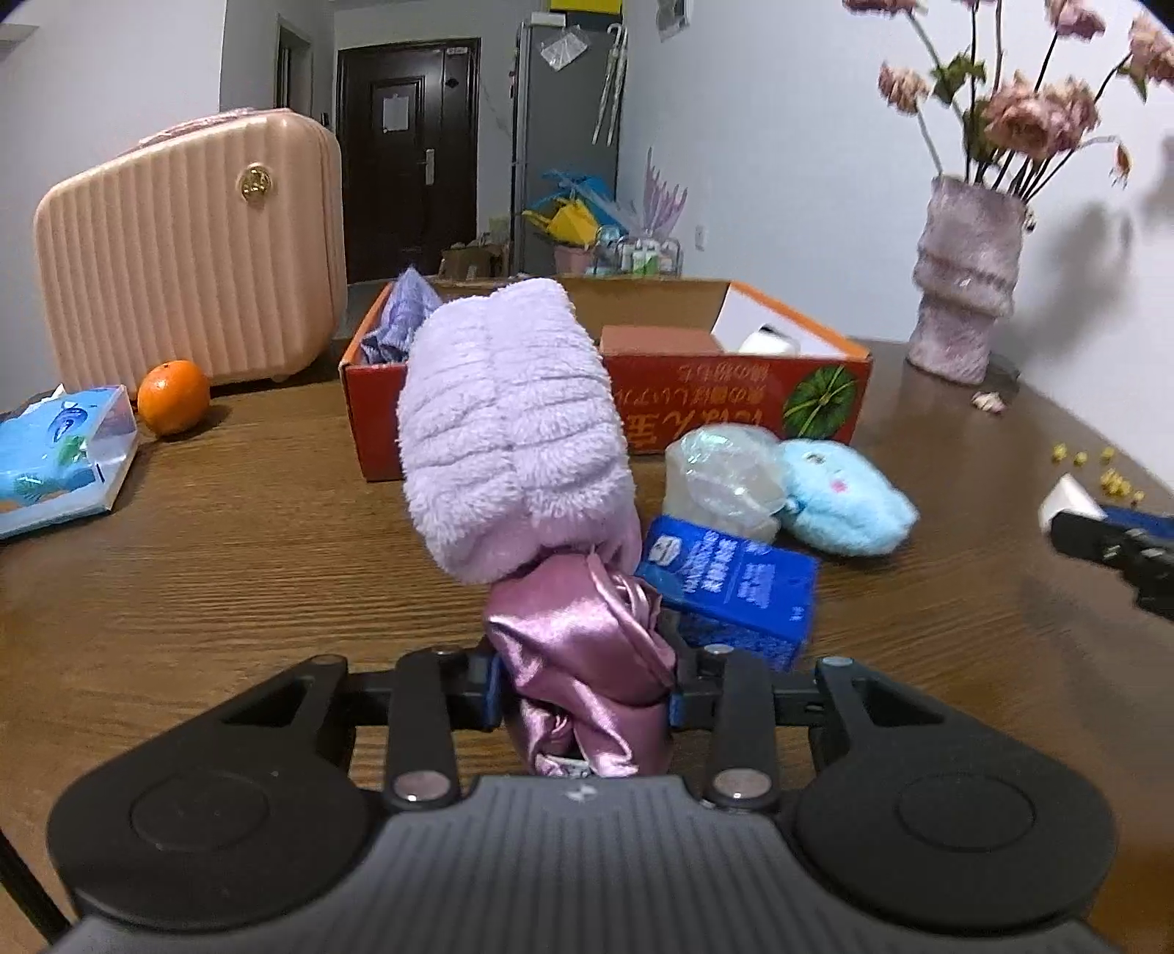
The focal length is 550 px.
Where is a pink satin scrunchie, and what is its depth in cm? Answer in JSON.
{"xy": [572, 627], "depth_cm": 11.4}
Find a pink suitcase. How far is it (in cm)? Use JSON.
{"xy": [202, 246], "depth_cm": 32.7}
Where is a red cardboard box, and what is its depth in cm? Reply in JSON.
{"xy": [808, 392], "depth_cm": 32.3}
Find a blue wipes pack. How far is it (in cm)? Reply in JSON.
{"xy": [743, 594], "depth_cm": 19.8}
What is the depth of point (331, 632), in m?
0.204
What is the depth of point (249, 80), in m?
1.815
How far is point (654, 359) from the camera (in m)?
0.289
